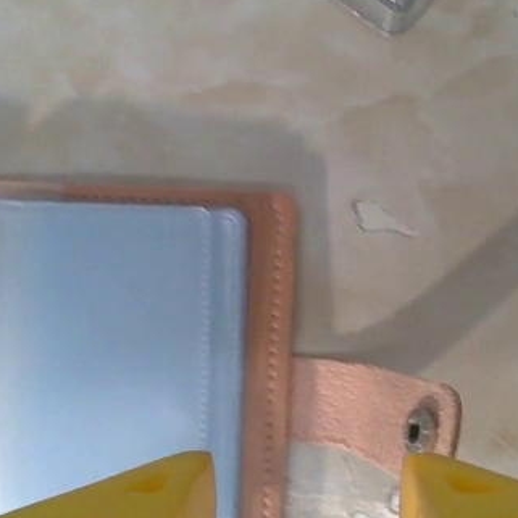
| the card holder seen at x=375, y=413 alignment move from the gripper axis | 0.7 inches right, then 1.3 inches down |
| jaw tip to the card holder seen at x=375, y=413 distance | 2.5 inches |
